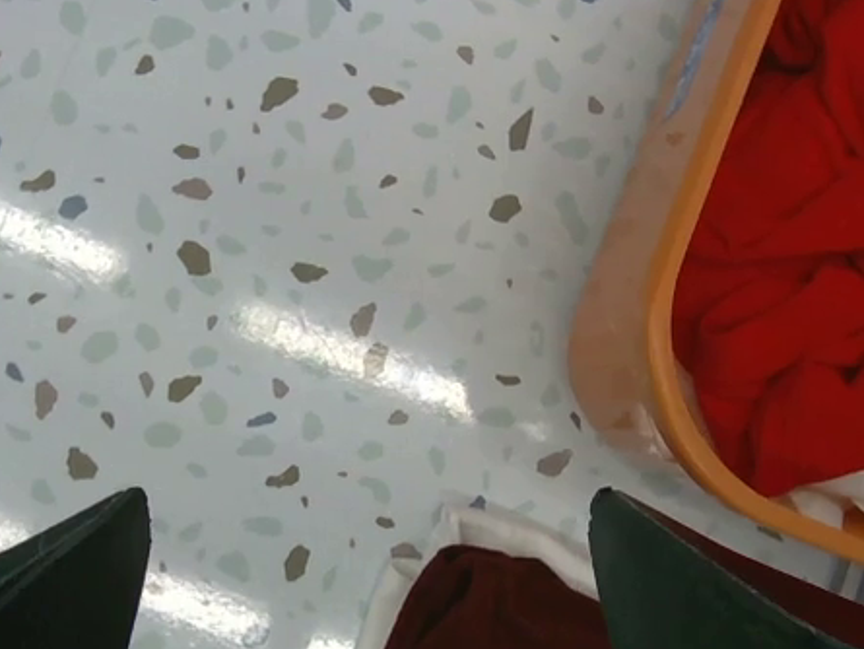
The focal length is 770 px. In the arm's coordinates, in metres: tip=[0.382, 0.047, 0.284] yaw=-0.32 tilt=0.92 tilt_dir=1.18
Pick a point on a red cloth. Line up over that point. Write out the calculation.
Red cloth: at (828, 296)
Going straight down, the gripper lands at: (331, 468)
Error right in the image ~ 0.215 m
Error up in the image ~ 0.076 m
Image right, in the arm's axes = (cos(yaw), sin(yaw)) = (cos(-0.32), sin(-0.32)) = (0.949, -0.315)
Image up, in the arm's axes = (-sin(yaw), cos(yaw)) = (0.315, 0.949)
Move = error right * image right + error up * image up = 0.215 * (0.949, -0.315) + 0.076 * (0.315, 0.949) = (0.228, 0.004) m
New position = tip + move = (0.382, 0.047) + (0.228, 0.004) = (0.610, 0.051) m
Length of the move = sqrt(0.228**2 + 0.004**2) = 0.228 m
Lined up before the move (within 0.02 m)? 0.228 >= 0.02, so no
